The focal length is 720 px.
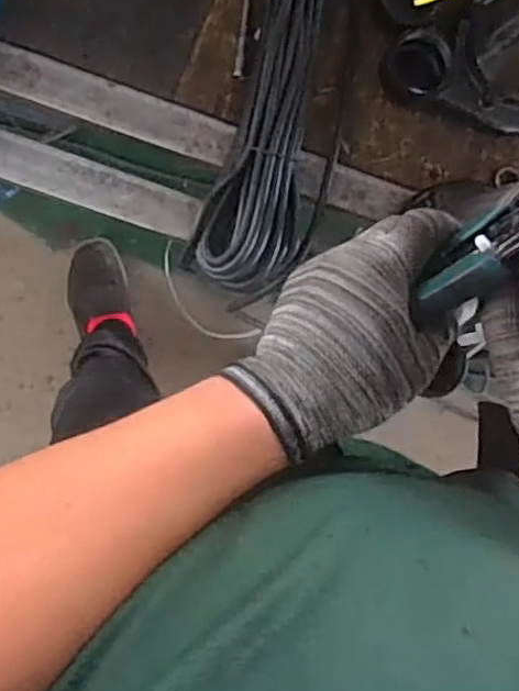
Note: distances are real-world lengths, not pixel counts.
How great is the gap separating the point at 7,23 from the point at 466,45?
36.6 centimetres

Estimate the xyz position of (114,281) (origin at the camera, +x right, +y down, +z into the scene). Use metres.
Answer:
(-0.265, -0.119, 1.321)

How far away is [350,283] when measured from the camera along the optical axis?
37.7cm

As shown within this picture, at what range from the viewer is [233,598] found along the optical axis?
0.30m

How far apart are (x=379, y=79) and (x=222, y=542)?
413mm

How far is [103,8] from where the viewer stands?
55.0 centimetres

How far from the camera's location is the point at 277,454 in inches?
14.63

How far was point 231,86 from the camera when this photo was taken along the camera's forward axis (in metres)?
0.56

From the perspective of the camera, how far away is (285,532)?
328mm

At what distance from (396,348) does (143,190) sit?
0.28m

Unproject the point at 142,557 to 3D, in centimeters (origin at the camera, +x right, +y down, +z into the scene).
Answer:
(-5.1, 9.1, 32.7)

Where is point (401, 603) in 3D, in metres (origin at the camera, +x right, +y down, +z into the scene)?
(0.054, 0.097, 0.288)

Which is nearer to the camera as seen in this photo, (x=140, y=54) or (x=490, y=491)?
(x=490, y=491)

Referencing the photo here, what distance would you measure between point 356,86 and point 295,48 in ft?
0.26

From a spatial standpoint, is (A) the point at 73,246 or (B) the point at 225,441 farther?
(A) the point at 73,246

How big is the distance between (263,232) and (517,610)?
322 mm

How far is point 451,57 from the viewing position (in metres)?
0.56

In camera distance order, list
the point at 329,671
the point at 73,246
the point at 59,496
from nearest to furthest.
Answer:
the point at 329,671 < the point at 59,496 < the point at 73,246

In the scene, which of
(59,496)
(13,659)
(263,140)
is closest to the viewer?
(13,659)

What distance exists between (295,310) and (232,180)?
0.618 ft

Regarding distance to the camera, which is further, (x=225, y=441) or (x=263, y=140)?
(x=263, y=140)

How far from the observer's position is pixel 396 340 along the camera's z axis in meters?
0.37

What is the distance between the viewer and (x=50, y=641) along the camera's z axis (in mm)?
299
